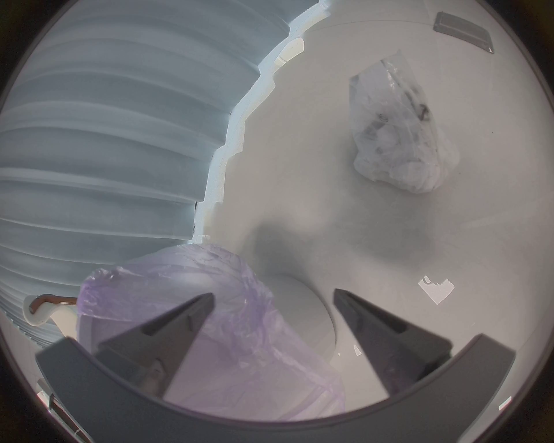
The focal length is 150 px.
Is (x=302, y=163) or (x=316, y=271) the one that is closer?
(x=316, y=271)

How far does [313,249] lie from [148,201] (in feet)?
2.010

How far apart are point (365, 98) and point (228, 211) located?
40.4cm

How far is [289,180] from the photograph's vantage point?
0.256 m

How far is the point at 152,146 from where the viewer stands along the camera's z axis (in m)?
0.370

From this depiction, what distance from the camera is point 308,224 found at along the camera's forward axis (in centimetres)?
21.9

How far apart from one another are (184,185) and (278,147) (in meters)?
0.359

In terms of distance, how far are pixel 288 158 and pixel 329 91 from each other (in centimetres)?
14.5

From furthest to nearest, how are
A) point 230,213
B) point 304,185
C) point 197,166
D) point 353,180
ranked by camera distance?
1. point 197,166
2. point 230,213
3. point 304,185
4. point 353,180

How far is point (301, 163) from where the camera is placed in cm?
23.9

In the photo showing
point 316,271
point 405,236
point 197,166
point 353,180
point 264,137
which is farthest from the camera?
point 197,166

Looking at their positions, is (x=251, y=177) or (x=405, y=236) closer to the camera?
(x=405, y=236)

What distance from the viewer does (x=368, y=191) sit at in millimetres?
159

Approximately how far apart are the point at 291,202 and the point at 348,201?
97 millimetres

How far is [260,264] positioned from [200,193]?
36.1 cm

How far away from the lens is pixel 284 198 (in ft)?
0.853

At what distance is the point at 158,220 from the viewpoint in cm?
48.9

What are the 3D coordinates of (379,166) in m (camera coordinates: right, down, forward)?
(0.103, -0.055, 0.125)

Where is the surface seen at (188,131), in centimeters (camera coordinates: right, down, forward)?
(-25.6, -26.2, 35.7)

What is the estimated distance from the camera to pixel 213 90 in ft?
1.131

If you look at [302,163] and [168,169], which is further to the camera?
[168,169]

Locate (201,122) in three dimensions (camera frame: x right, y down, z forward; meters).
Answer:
(-0.223, -0.297, 0.368)

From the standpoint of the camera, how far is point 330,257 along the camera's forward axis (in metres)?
0.189
